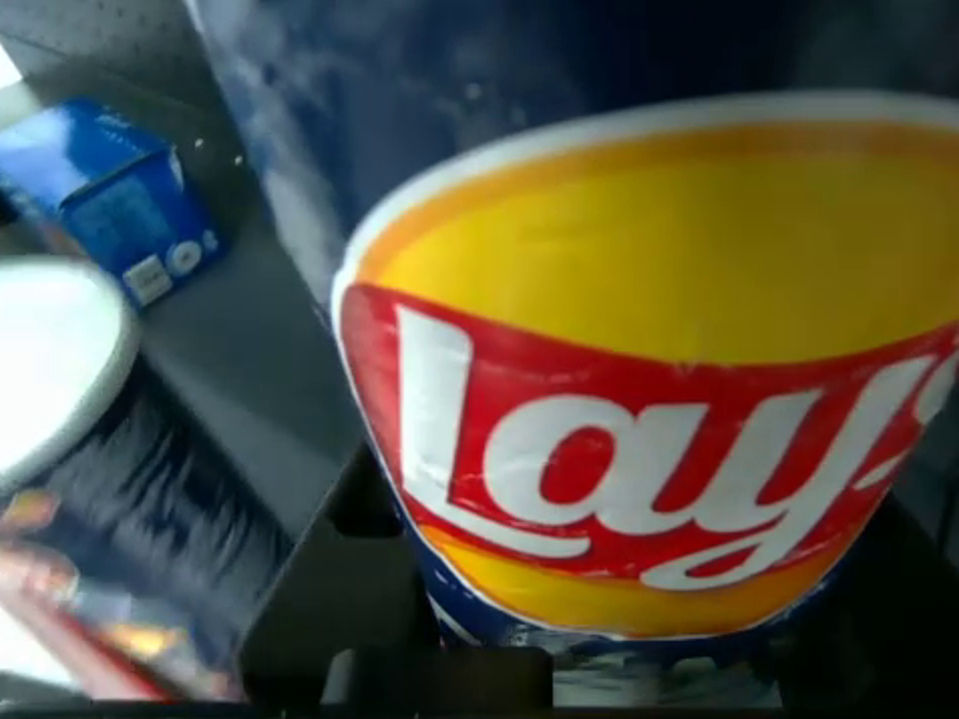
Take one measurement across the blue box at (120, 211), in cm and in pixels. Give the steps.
Actual size ≈ 14.7 cm
Edges: (39, 113), (181, 284)
Apparent size = √((181 - 39)² + (284 - 113)²) = 222 px
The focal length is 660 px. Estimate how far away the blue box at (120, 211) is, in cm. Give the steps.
Depth = focal length × actual size / apparent size = 660 × 14.7 / 222 = 43.7 cm
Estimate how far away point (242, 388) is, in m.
0.43
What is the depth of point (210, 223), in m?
0.48
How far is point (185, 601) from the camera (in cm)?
20.8
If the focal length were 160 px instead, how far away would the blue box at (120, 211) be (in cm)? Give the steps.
Depth = focal length × actual size / apparent size = 160 × 14.7 / 222 = 10.6 cm
